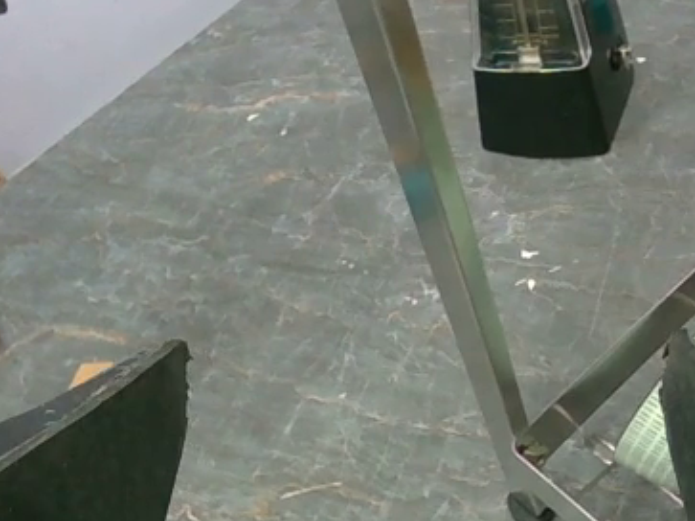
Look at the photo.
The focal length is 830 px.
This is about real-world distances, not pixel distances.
- Give me the direct distance from the spot at (18,98) to the spot at (368,385).
- 544 millimetres
- From where this photo was taken, how far away is the spot at (66,50)?
- 858 millimetres
- At what distance from the camera does the spot at (43,234) appear?
- 703 millimetres
- Now find how far the spot at (246,20) is from the spot at (389,330).
- 477 millimetres
- Compare the depth of the spot at (389,330) and the spot at (246,20); which is closer to the camera?
- the spot at (389,330)
- camera to the spot at (477,203) distance pls
- 549 millimetres
- Would the spot at (18,98) be more than 700 millimetres from the camera in this shot?
- yes
- Can you measure the spot at (66,50) to the spot at (477,203)?
- 509 millimetres
